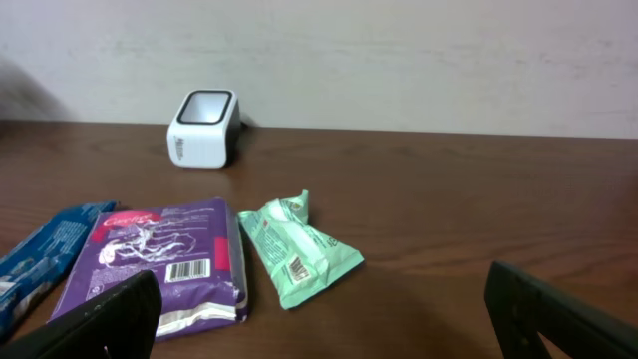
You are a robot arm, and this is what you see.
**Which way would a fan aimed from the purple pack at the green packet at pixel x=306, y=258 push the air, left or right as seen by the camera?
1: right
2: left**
1

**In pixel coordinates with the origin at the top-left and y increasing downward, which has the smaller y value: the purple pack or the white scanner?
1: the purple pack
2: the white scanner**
2

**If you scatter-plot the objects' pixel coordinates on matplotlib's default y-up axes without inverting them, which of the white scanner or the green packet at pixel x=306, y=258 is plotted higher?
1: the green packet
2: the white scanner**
1

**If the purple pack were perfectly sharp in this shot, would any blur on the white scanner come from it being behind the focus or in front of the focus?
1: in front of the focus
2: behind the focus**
2

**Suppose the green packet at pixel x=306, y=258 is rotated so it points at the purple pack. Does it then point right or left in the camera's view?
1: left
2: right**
1

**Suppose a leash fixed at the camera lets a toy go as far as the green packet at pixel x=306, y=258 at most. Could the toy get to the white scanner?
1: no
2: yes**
1

